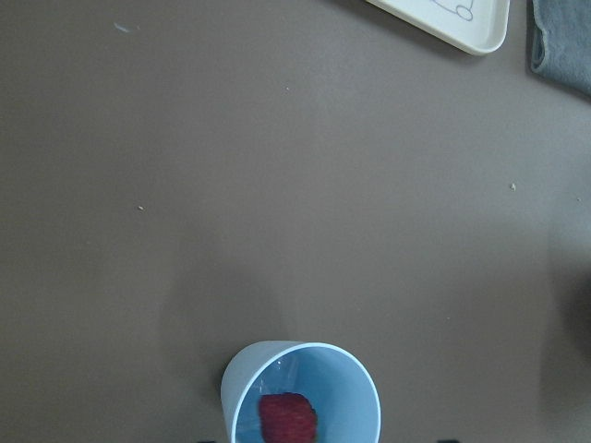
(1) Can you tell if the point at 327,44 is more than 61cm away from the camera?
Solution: no
